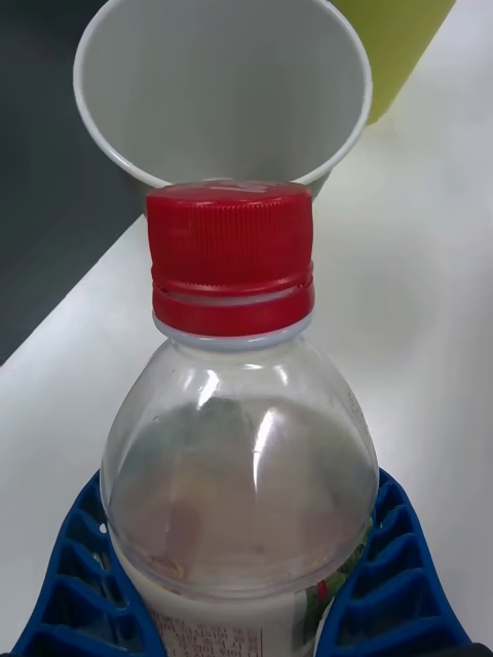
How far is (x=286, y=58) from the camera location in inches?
13.95

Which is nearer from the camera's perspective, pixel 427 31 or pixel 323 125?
pixel 323 125

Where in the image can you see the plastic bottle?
(241, 432)

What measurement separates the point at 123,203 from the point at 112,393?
0.789 ft

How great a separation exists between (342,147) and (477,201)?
14.49 inches

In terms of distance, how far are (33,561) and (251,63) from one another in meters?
0.522

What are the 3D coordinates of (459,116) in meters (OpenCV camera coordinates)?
(0.308, -0.308, 0.574)

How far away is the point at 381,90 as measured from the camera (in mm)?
494

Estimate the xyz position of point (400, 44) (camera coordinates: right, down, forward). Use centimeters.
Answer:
(16.5, -30.5, 42.6)

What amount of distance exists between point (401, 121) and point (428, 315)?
28.7 centimetres

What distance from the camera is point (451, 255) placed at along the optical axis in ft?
1.682

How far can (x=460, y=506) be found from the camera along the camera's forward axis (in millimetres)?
431

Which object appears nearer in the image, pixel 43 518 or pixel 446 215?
pixel 43 518

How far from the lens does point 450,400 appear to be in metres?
0.462

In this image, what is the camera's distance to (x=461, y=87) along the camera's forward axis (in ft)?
1.930

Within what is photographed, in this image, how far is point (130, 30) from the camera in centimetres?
31.3

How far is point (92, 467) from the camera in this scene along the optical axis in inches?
16.49

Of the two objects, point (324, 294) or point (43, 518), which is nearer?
point (43, 518)
